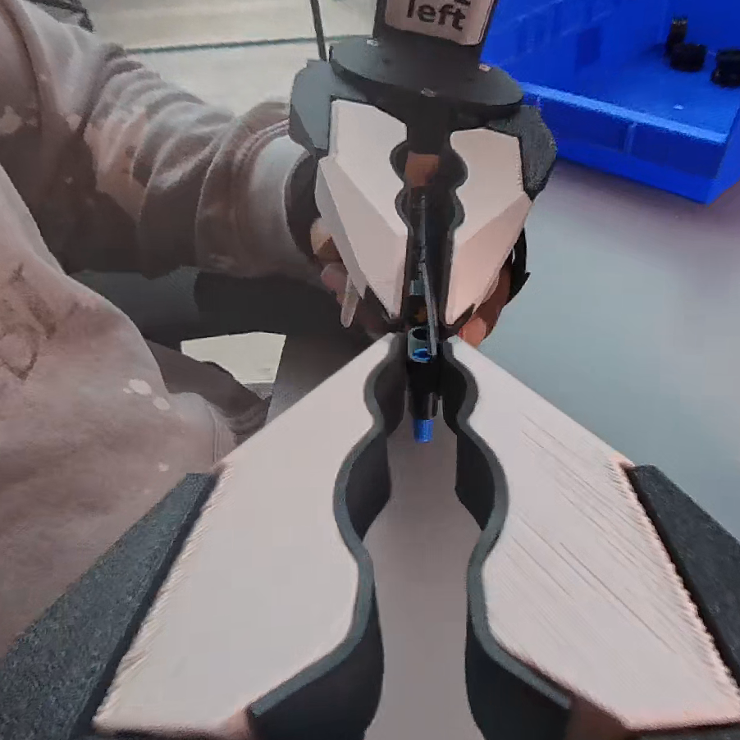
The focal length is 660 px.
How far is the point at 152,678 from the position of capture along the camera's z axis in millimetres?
68

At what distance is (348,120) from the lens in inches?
8.58

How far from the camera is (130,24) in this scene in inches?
132.83

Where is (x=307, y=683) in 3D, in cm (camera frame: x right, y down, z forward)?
(-0.6, 3.2, 6.6)

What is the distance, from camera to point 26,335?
0.831ft

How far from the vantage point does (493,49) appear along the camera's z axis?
0.505m

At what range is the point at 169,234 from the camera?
395 millimetres

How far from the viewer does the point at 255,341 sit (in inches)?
21.67

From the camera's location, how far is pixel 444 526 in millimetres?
278

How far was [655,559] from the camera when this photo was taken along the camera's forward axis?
0.077m
